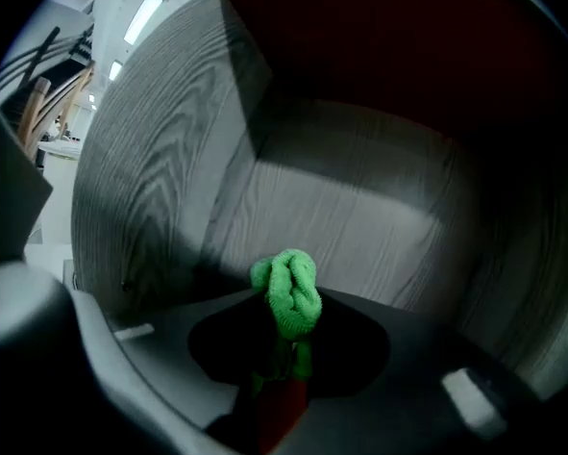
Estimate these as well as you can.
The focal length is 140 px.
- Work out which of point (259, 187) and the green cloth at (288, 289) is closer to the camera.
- the green cloth at (288, 289)
